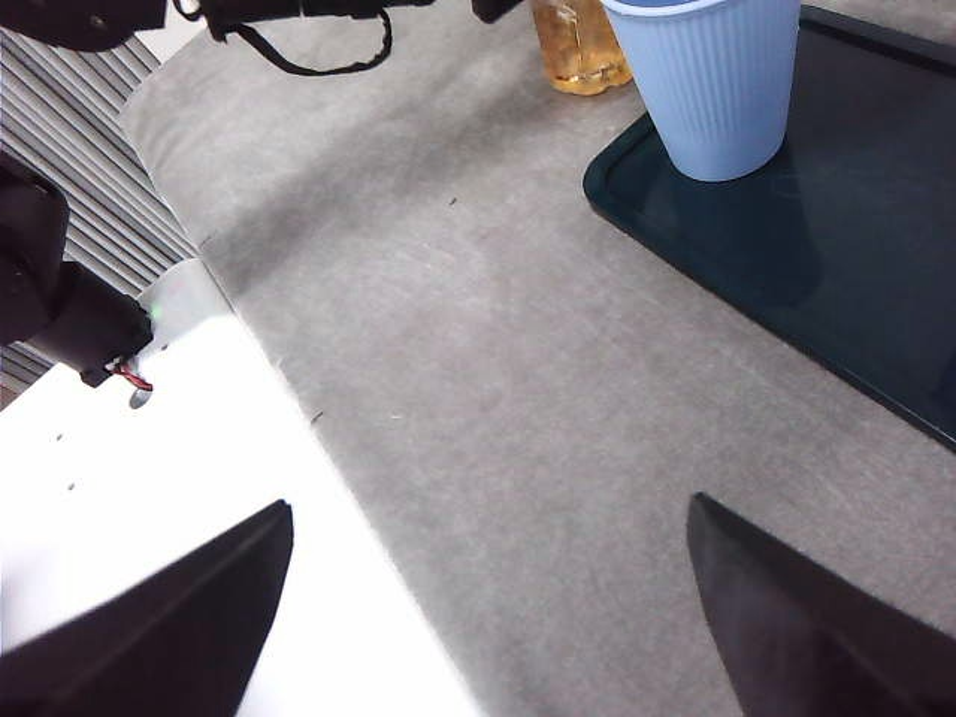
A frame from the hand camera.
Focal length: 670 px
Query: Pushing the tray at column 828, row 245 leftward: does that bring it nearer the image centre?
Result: Yes.
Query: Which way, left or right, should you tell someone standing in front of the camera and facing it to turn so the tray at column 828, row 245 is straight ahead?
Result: Left.
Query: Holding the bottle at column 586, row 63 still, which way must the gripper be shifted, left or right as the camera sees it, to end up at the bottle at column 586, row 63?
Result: Right.
